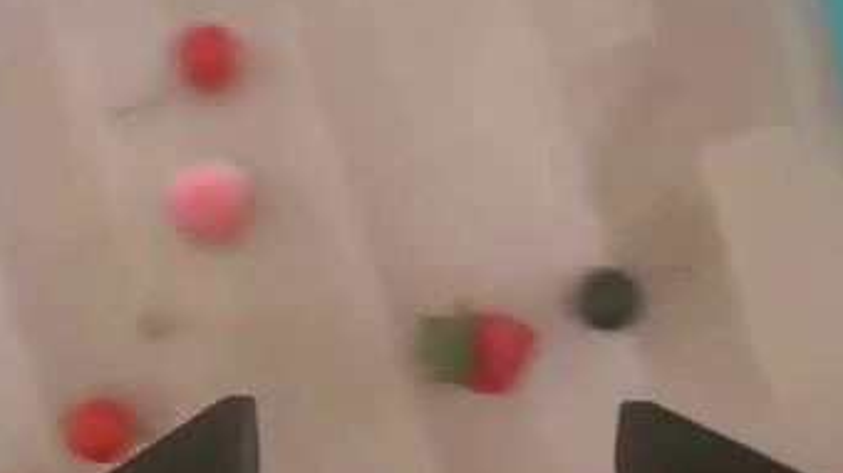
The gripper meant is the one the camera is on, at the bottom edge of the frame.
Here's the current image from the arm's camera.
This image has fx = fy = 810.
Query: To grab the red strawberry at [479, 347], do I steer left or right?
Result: right
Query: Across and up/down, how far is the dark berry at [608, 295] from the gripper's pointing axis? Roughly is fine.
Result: To line the gripper up with the dark berry at [608, 295] in its own frame, it should move 8 cm right and 5 cm down.
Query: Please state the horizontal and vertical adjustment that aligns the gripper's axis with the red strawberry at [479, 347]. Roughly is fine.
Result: To center the red strawberry at [479, 347] on the tool axis, the gripper moves 3 cm right and 6 cm down.
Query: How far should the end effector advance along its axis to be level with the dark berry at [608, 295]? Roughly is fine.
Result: Around 20 cm forward.
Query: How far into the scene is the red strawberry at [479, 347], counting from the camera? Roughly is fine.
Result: The camera is 30 cm from the red strawberry at [479, 347].
